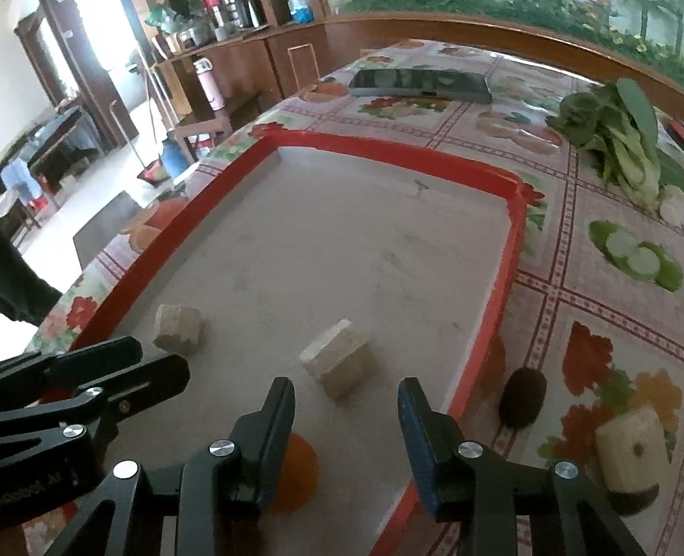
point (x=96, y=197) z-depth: 2.108 m
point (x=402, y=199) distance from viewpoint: 0.214 m
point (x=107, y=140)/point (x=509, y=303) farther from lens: point (x=107, y=140)
